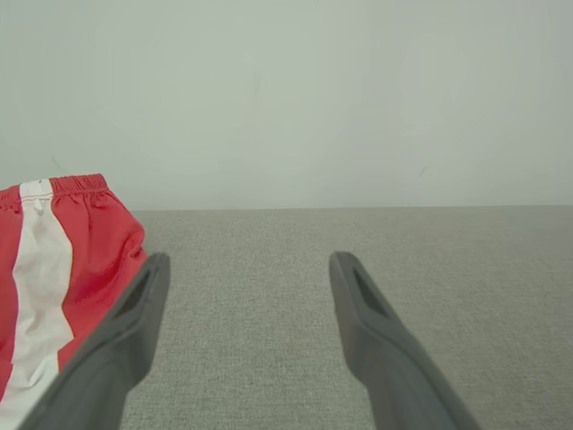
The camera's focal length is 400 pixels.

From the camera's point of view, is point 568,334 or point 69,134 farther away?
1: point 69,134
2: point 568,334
1: point 69,134
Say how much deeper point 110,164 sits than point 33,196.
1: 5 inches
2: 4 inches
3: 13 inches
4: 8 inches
3: 13 inches
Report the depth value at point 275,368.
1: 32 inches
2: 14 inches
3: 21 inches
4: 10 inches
4: 10 inches
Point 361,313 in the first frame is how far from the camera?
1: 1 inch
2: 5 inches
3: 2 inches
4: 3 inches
4: 3 inches
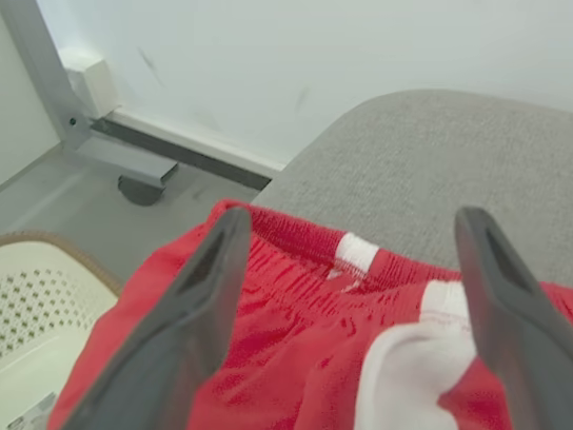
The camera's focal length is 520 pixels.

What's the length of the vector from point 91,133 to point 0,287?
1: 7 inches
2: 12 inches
2: 12 inches
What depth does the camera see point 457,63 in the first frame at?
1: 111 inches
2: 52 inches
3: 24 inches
3: 24 inches
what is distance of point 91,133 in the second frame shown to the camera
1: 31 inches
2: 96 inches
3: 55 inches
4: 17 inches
1: 31 inches
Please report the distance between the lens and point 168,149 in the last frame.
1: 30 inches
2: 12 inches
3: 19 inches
1: 30 inches
